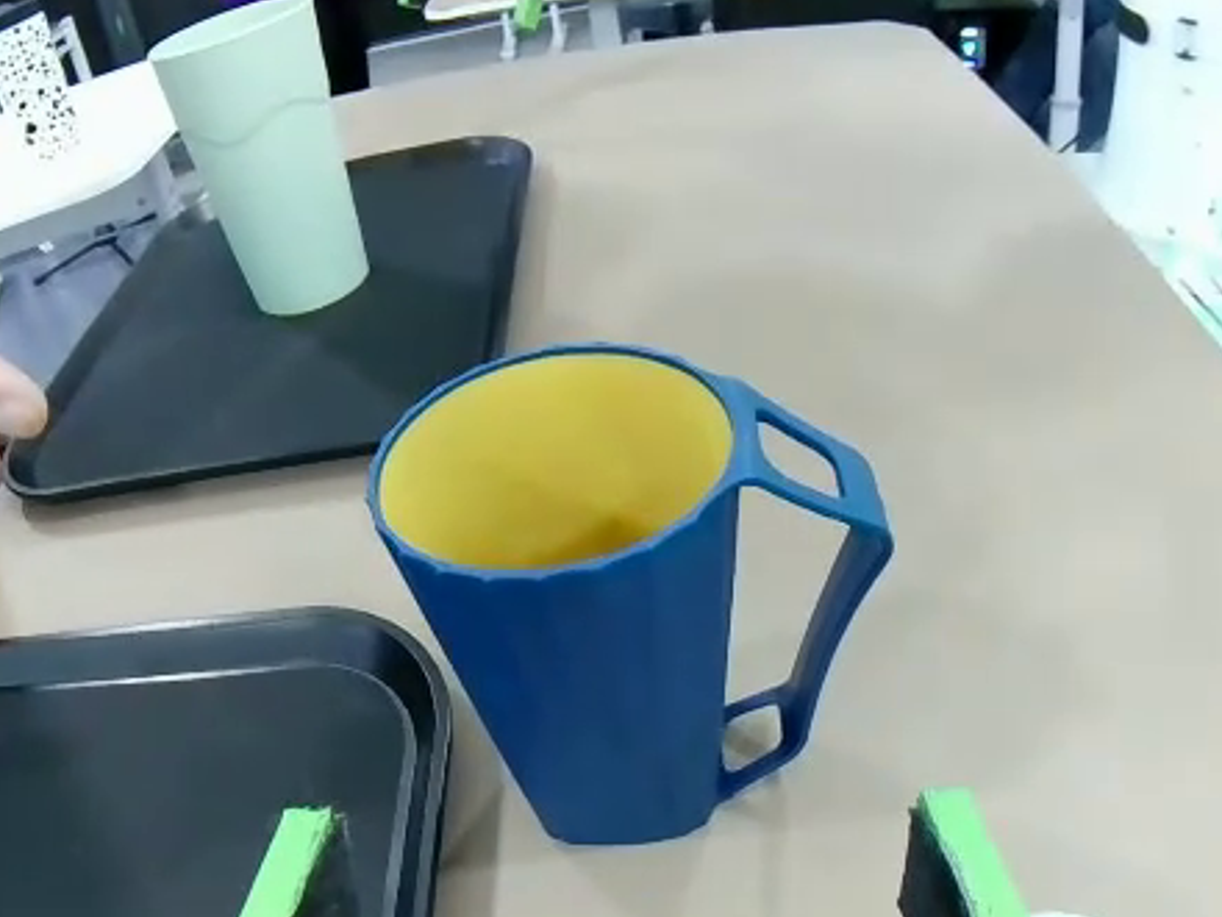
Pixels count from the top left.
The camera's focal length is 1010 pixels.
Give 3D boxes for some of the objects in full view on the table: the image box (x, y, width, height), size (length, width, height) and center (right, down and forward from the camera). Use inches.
1. blue mug: [369, 345, 523, 500]; [7.4, 3.8, 4.5]; [1.4, 0.5, 10.4] in

